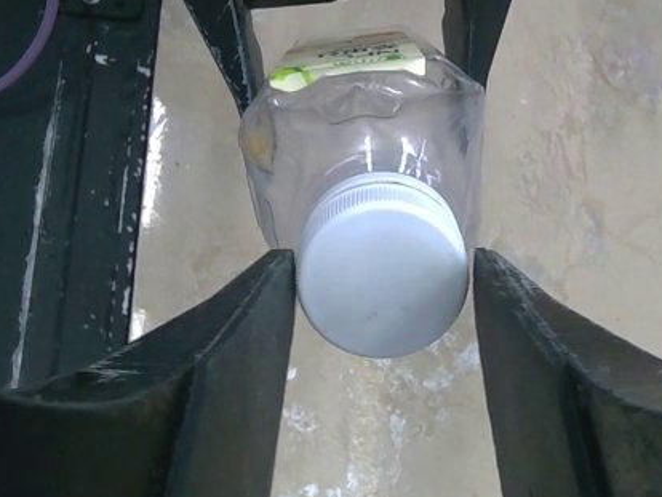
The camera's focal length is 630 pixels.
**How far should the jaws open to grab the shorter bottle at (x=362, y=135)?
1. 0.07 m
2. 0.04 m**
1

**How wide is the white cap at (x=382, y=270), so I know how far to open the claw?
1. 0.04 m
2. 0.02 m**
1

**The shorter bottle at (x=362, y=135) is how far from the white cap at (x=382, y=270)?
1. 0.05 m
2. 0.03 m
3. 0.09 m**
1

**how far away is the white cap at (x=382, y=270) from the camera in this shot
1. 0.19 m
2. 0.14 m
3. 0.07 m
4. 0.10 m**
2

